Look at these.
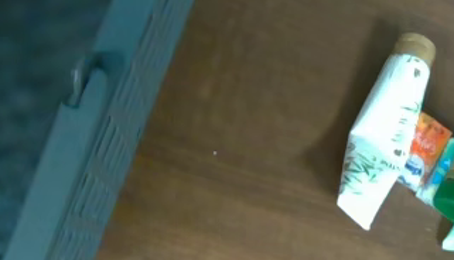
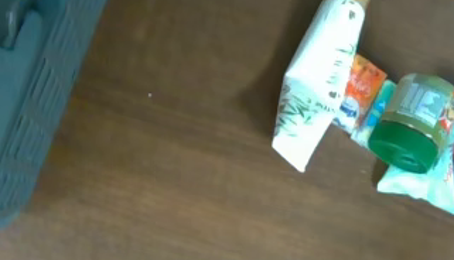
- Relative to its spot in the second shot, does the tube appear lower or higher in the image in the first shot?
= lower
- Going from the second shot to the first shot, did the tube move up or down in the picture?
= down
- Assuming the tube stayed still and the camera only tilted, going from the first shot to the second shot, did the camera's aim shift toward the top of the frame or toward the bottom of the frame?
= toward the bottom of the frame
